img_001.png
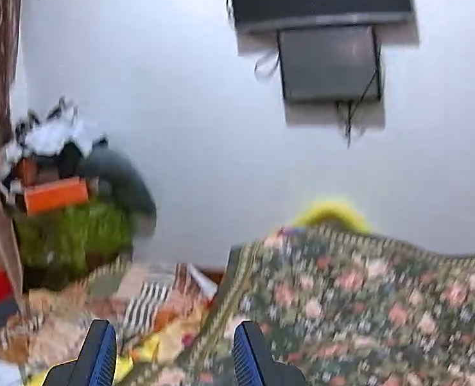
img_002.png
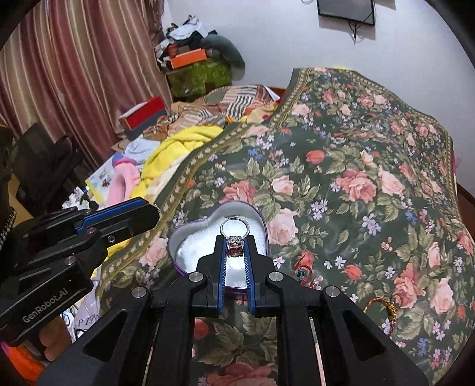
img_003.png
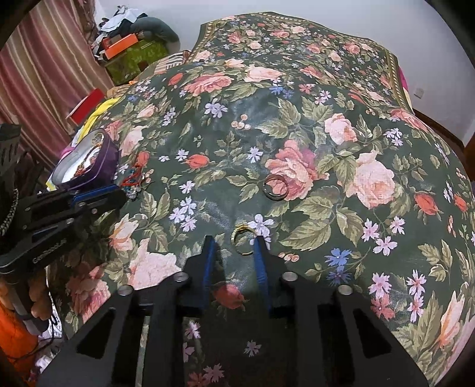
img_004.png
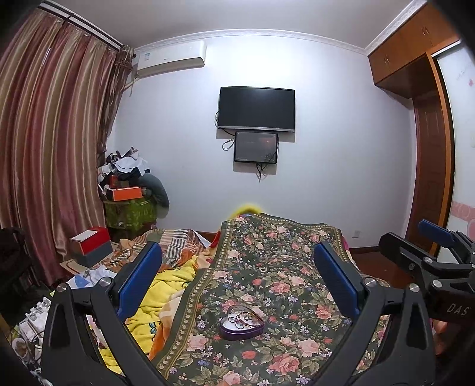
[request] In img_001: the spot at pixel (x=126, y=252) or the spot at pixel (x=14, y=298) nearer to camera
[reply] the spot at pixel (x=14, y=298)
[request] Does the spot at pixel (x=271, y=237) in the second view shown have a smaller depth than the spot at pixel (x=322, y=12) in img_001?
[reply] yes
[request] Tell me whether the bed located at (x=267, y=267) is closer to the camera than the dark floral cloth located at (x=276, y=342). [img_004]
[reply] no
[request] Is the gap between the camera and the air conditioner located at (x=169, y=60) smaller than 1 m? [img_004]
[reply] no
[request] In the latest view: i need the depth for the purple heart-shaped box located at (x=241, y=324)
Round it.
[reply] 0.3 m
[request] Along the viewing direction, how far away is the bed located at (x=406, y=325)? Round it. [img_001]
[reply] 0.7 m
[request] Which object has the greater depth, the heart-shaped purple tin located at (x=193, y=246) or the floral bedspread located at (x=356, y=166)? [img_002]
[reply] the floral bedspread
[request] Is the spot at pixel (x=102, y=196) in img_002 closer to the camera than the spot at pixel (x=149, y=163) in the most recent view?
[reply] yes
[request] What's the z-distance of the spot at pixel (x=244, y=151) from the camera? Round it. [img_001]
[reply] 1.8 m
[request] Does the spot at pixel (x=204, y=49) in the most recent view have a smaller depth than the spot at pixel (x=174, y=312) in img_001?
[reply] no
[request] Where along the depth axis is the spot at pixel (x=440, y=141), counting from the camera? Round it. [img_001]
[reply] 1.5 m
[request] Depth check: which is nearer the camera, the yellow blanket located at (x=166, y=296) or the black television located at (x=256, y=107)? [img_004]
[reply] the yellow blanket
